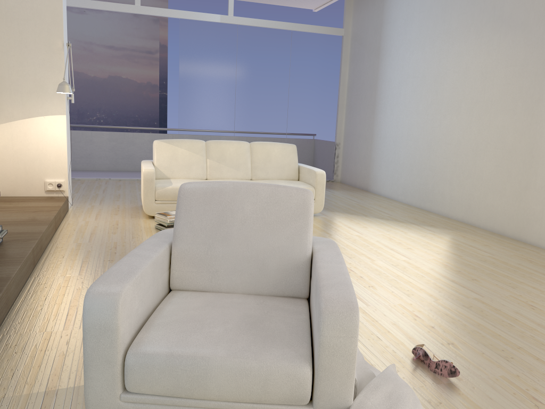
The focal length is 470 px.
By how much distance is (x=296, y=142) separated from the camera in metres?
8.91

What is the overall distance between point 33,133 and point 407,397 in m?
4.98

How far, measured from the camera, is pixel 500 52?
17.3 feet

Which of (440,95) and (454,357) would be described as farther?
(440,95)

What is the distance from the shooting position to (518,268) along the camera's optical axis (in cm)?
402

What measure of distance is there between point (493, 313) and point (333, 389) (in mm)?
1888

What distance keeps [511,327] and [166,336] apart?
2151 mm

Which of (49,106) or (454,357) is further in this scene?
(49,106)

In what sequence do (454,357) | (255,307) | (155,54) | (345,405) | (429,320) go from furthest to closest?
1. (155,54)
2. (429,320)
3. (454,357)
4. (255,307)
5. (345,405)

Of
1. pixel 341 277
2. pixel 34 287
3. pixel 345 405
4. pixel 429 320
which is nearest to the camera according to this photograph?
pixel 345 405

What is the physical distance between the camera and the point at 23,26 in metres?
5.03

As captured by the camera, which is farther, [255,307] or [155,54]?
[155,54]

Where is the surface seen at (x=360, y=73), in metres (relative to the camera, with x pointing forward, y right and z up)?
(8.44, 1.57, 2.34)

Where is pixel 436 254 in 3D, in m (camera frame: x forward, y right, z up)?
(4.33, 1.50, -0.46)

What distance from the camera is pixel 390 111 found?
24.5 ft

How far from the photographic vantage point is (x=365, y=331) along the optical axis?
2662mm

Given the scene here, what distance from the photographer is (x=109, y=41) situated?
42.7ft

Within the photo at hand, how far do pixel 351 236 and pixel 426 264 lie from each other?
1.02 meters

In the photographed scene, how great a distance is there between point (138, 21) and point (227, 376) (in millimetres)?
14047

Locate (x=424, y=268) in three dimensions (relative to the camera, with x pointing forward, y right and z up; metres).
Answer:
(3.89, 1.26, -0.53)

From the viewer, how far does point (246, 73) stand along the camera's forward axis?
27.5 feet

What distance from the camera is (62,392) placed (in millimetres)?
1949

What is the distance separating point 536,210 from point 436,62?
2.55 metres
